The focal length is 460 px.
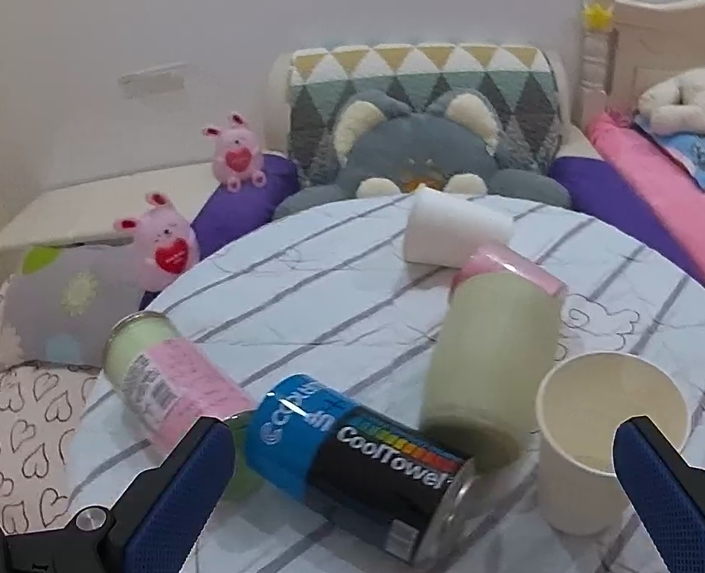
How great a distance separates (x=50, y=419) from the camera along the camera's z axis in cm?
83.8

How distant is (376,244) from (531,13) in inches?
37.27

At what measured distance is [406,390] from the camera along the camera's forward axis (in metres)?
0.300

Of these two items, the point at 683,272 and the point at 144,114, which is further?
the point at 144,114

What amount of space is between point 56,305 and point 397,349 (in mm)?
991

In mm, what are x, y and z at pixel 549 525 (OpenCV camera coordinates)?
(102, 131, 207)

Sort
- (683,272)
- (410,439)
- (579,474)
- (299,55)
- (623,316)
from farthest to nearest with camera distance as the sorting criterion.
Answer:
(299,55)
(683,272)
(623,316)
(410,439)
(579,474)

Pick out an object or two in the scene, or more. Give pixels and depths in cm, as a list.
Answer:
- pale green cup [491,372]: 22.9 cm
- white cup [454,237]: 36.5 cm
- pink-labelled green jar [171,387]: 23.9 cm
- grey cat cushion [417,155]: 90.0 cm

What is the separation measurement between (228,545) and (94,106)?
149.7 cm

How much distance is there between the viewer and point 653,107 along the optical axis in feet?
2.953

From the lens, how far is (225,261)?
0.449 meters

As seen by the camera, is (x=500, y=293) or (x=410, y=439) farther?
(x=500, y=293)

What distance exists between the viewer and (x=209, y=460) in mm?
99

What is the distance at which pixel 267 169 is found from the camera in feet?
3.188

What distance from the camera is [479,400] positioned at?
22.0 centimetres

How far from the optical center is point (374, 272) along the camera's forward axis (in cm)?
41.0

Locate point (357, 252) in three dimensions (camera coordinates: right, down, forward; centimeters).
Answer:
(0.5, -3.2, 43.6)

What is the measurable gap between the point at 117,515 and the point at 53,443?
97.8 cm
